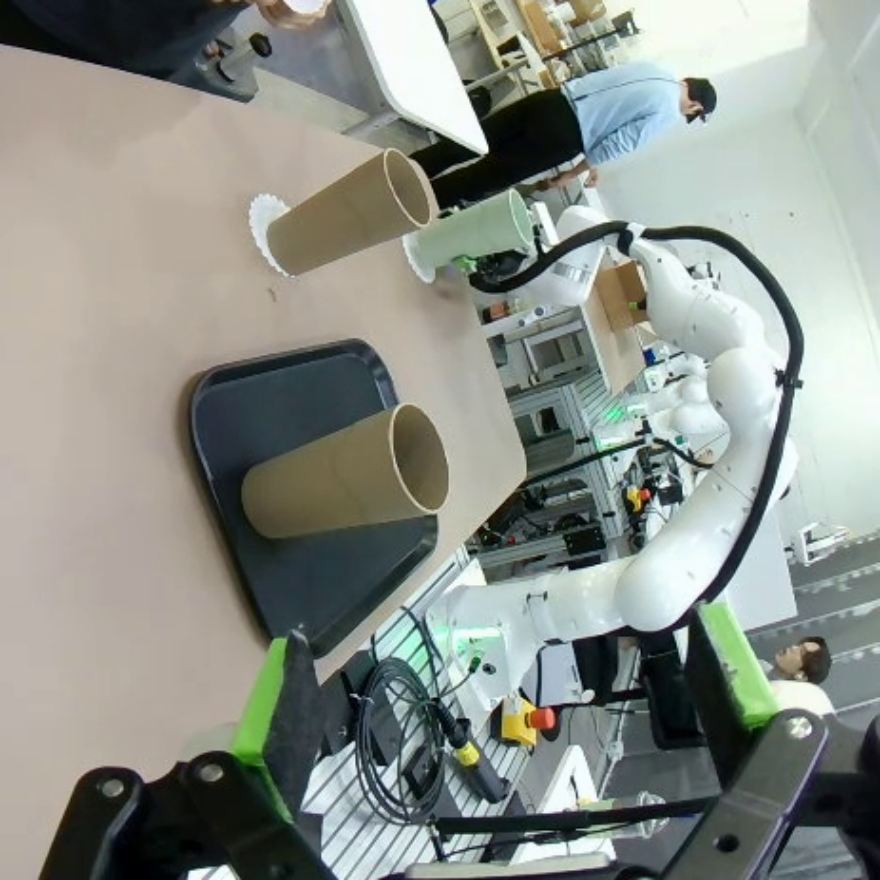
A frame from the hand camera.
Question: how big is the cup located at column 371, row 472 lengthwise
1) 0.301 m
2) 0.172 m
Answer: 2)

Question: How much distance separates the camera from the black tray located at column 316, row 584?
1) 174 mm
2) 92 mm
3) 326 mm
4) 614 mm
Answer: 4)

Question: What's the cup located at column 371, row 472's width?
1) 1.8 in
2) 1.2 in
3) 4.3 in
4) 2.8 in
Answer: 4)

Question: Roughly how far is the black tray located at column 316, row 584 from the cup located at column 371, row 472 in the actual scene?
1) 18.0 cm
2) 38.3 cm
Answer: 1)

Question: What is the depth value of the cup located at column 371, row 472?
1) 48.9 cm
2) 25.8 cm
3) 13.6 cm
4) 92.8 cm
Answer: 1)

